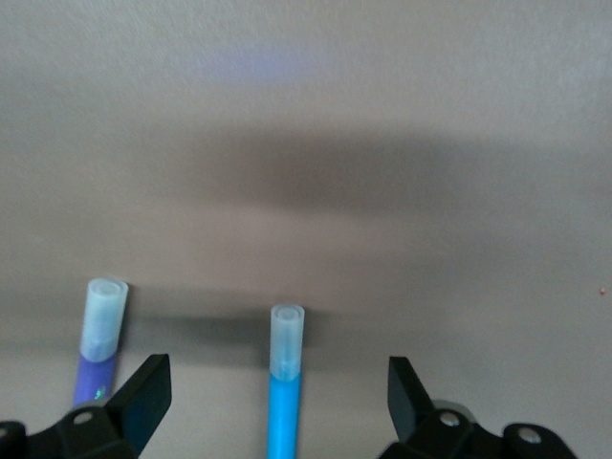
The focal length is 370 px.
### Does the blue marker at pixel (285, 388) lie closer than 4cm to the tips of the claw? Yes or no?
yes

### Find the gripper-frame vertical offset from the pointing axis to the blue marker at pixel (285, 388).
2.0cm down

